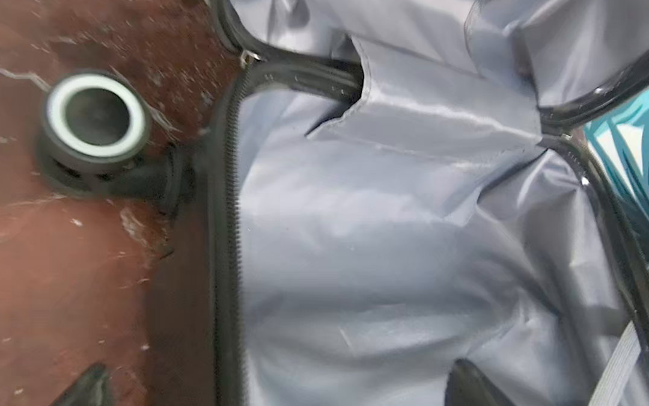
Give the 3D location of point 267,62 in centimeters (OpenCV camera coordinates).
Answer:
(-2.9, -6.6, 19.3)

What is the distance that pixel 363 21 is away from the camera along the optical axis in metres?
0.282

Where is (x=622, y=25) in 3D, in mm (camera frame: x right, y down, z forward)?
(267, -153, 382)

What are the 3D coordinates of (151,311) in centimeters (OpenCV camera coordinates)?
(-10.4, 6.0, 24.1)

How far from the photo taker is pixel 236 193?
156 millimetres

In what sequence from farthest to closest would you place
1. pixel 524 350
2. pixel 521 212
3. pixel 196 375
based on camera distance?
1. pixel 521 212
2. pixel 524 350
3. pixel 196 375

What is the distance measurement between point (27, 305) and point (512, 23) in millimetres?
436

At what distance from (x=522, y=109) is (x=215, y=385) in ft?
1.020

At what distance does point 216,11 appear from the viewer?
18.1 centimetres

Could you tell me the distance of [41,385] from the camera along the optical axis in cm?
20.0

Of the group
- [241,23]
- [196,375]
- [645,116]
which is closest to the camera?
[196,375]

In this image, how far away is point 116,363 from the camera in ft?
0.735

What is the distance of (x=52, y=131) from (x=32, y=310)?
0.294ft

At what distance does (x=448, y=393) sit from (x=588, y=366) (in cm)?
36.4

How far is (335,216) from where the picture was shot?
0.337 m

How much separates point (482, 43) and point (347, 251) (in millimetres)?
221

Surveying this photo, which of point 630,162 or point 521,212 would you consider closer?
point 521,212

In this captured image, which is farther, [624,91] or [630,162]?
[630,162]

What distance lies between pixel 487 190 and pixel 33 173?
40.8cm

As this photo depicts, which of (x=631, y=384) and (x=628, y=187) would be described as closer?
(x=631, y=384)

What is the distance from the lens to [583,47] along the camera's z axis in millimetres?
401

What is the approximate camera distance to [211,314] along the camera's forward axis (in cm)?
14.3

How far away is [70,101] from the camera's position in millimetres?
190
